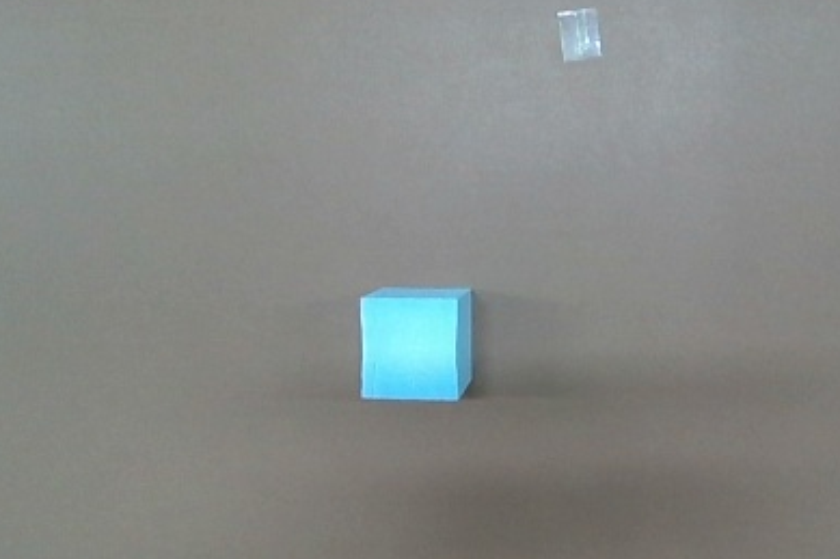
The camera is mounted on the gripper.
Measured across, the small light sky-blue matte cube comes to 6.3 cm.
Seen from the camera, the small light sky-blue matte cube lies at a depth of 49.5 cm.
